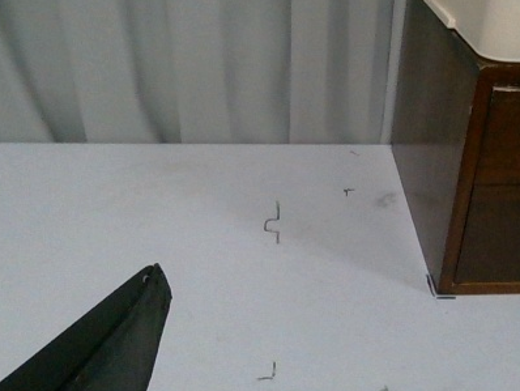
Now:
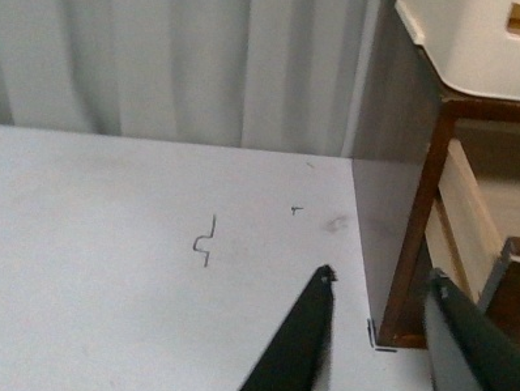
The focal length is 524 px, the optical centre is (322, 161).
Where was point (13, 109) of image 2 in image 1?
[87, 128]
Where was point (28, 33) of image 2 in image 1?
[98, 58]
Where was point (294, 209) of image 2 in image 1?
[346, 191]
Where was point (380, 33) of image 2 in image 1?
[410, 26]
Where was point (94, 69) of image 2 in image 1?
[156, 85]
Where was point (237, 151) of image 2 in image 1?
[287, 146]
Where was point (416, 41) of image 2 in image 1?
[448, 25]
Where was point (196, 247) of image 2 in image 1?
[267, 228]
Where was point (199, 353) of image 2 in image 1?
[286, 312]
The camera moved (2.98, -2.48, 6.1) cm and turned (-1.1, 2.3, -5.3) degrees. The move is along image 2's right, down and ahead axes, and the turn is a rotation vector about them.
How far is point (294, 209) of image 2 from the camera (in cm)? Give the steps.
Same point in image 1: (346, 191)
Lens distortion: small
Corrected for the turn = (346, 191) rotated by (1.1, -2.3, 5.3) degrees = (323, 182)
Shift in x = 323 - 294 = 29 px
Pixels from centre = 323 - 322 = 1 px
Depth = (focal length * move right - pixels from centre * move ahead) / shift = (524 * 2.98 - 1 * 6.1) / 29 = (1561.52 - 6.1) / 29 = 1555.42 / 29 = 53.6 cm
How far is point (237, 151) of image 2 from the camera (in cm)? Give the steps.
Same point in image 1: (287, 146)
Lens distortion: small
Corrected for the turn = (287, 146) rotated by (1.1, -2.3, 5.3) degrees = (268, 132)
Shift in x = 268 - 237 = 31 px
Pixels from centre = 268 - 322 = -54 px
Depth = (focal length * move right - pixels from centre * move ahead) / shift = (524 * 2.98 - (-54) * 6.1) / 31 = (1561.52 - (-329.4)) / 31 = 1890.92 / 31 = 61.0 cm
